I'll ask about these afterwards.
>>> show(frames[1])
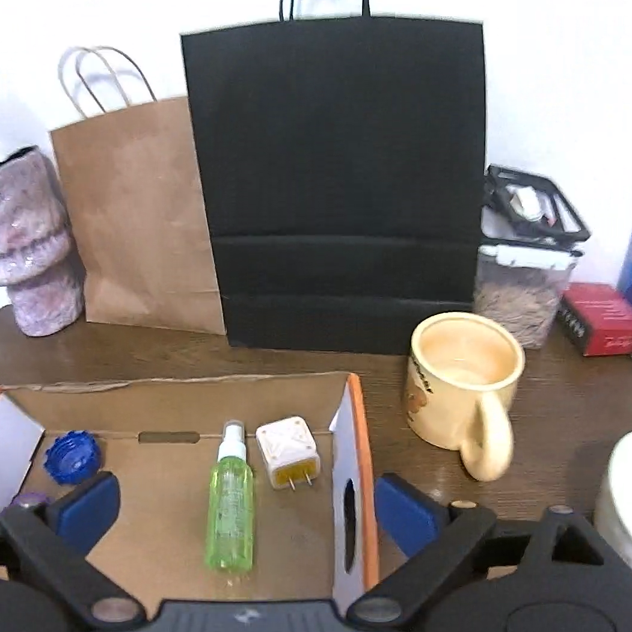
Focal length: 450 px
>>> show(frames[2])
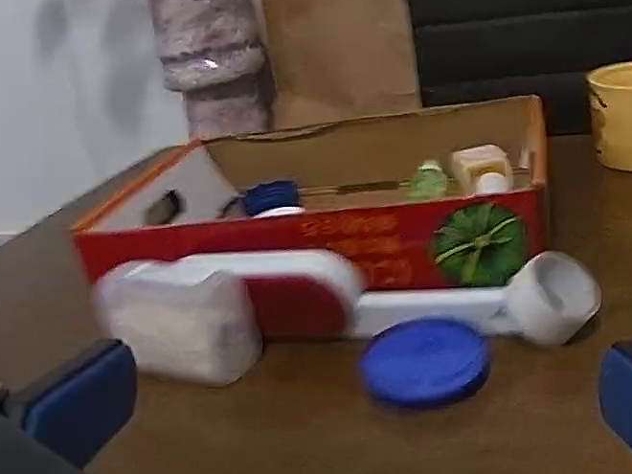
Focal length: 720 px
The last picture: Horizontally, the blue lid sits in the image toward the right.
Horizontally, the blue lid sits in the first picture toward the left.
